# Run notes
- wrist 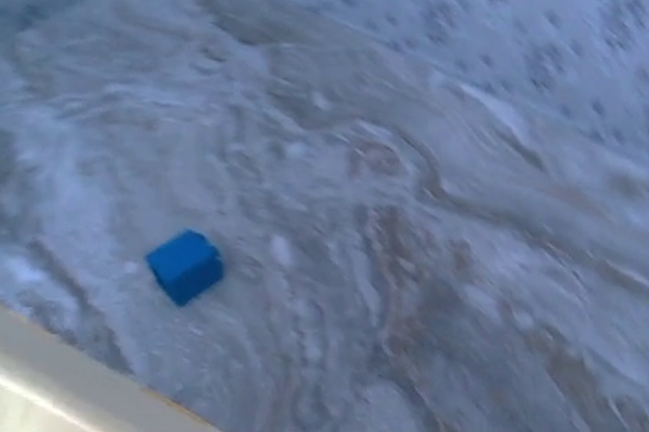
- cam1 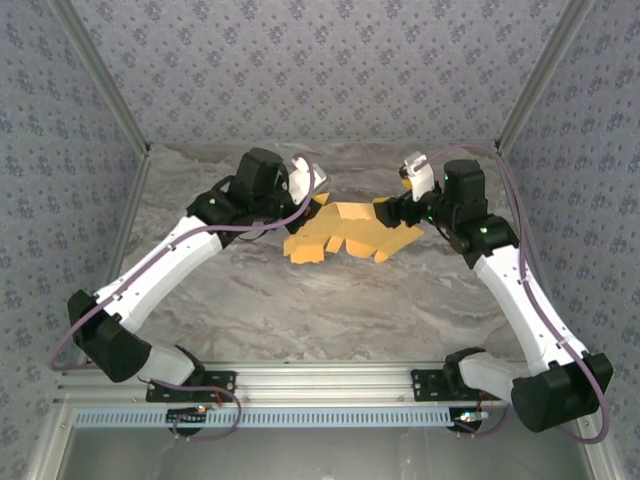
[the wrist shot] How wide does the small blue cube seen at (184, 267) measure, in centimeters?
Looks like 4.7 centimetres.
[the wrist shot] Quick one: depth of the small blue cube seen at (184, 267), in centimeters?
About 45.8 centimetres from the camera.
